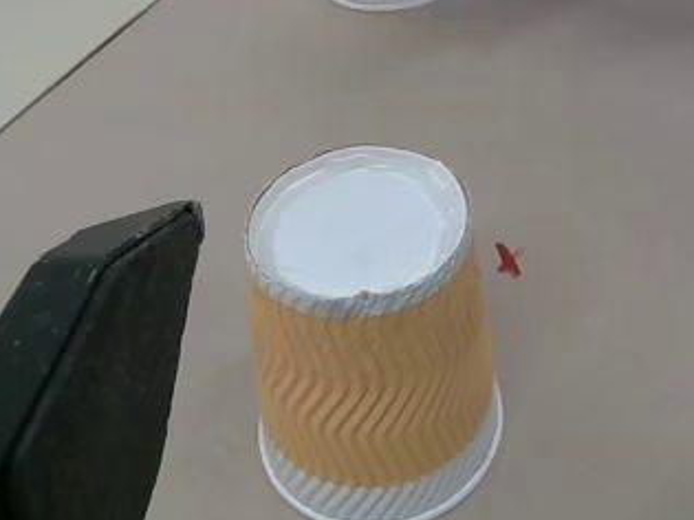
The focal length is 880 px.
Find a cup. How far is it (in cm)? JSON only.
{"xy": [371, 340], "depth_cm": 18.6}
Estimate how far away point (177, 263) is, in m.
0.096
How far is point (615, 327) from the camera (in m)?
0.267
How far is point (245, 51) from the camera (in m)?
0.386
